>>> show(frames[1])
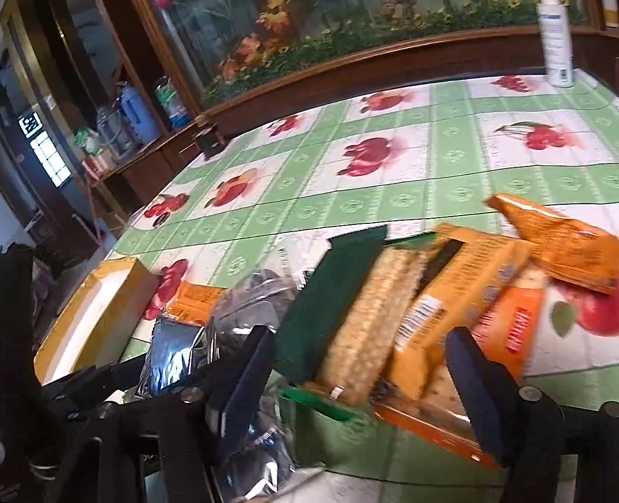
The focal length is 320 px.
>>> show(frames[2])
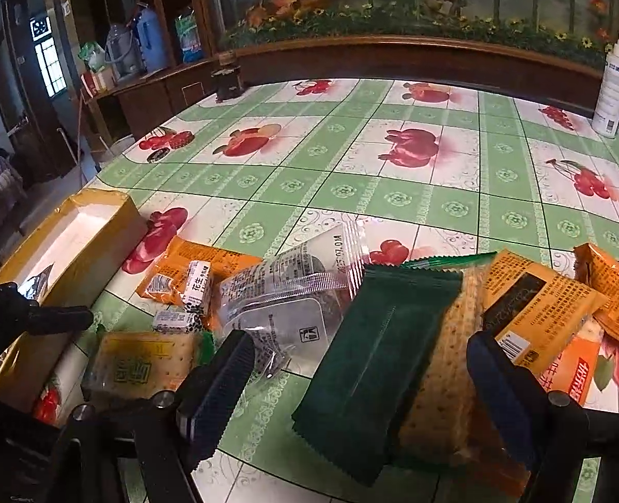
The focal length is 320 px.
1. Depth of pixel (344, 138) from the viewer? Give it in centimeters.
35.1
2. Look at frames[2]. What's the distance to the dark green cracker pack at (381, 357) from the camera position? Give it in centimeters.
12.5
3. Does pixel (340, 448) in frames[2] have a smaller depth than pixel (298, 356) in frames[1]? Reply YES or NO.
YES
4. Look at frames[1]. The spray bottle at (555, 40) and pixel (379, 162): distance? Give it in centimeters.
33.2
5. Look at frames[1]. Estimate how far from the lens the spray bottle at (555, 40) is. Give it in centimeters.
27.0
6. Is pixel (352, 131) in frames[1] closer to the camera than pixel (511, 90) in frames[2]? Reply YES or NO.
YES
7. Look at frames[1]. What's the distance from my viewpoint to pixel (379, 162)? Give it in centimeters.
33.8
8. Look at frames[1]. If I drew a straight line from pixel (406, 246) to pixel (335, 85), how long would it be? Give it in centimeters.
114.9
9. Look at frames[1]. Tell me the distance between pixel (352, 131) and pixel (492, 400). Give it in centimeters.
42.0
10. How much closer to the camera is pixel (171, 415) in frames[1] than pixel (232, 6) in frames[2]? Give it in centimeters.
102.7
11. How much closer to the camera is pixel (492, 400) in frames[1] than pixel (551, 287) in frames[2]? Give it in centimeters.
6.1
